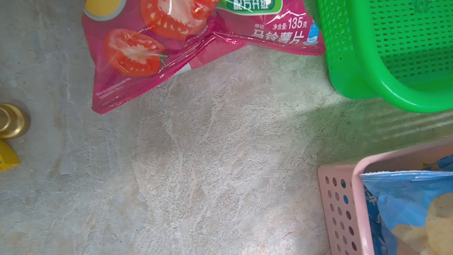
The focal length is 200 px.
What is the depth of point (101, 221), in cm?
20.3
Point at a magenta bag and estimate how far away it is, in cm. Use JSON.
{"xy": [165, 21], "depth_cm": 13.6}
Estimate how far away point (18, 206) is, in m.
0.19
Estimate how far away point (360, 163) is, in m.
0.17
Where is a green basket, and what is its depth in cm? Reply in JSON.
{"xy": [434, 38], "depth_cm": 27.6}
